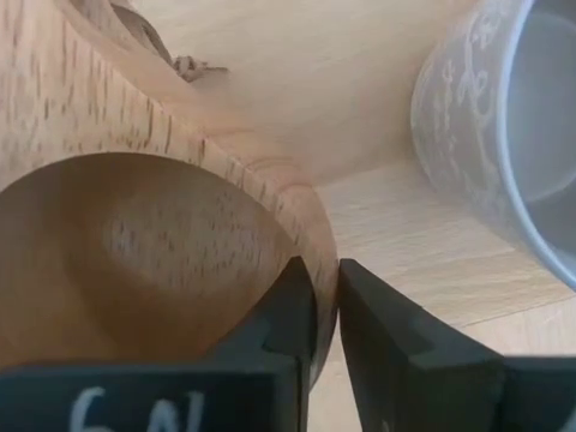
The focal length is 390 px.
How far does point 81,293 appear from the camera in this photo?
0.12 metres

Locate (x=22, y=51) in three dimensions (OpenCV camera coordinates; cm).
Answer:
(-5.1, -3.2, 7.5)

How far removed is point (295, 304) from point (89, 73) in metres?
0.06

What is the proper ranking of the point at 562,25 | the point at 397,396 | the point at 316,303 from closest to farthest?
1. the point at 397,396
2. the point at 316,303
3. the point at 562,25

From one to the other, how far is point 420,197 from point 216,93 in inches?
4.26

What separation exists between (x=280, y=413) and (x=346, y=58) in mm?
163

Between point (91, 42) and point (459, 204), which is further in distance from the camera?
point (459, 204)

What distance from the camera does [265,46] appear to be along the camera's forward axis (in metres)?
0.18

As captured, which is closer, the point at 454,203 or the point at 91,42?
the point at 91,42

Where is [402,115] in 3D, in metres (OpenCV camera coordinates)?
(0.053, -0.046, 0.178)

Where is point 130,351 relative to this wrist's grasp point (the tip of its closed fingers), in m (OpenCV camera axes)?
(-0.063, 0.026, 0.019)

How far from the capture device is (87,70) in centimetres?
7.5

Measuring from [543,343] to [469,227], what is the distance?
105mm

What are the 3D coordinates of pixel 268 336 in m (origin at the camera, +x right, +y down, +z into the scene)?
(-0.003, 0.020, 0.064)

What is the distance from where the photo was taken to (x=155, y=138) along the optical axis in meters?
0.08

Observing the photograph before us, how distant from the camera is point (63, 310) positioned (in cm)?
11.8

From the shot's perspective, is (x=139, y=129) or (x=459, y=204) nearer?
(x=139, y=129)

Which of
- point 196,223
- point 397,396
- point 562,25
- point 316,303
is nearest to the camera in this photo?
point 397,396

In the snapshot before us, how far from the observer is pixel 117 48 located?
81 millimetres

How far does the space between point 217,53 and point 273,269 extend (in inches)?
4.28

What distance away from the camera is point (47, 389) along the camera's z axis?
3.5cm

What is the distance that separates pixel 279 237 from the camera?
12.3 cm

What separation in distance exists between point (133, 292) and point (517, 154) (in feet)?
0.57

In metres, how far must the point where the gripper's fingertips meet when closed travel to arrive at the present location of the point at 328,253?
0.02

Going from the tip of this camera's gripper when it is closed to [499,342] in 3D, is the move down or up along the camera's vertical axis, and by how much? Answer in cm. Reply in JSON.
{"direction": "down", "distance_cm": 6.0}

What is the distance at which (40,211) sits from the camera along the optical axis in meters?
0.10

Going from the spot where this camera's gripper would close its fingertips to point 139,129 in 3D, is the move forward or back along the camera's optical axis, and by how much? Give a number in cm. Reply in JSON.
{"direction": "back", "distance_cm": 3.2}
